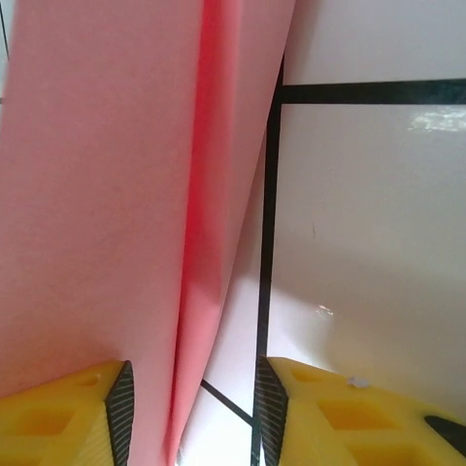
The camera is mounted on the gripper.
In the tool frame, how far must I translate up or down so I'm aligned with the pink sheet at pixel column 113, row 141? Move 5.6 cm up.
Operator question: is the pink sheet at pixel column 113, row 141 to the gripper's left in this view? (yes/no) Yes
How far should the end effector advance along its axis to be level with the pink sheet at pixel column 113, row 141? It's 0.7 cm.
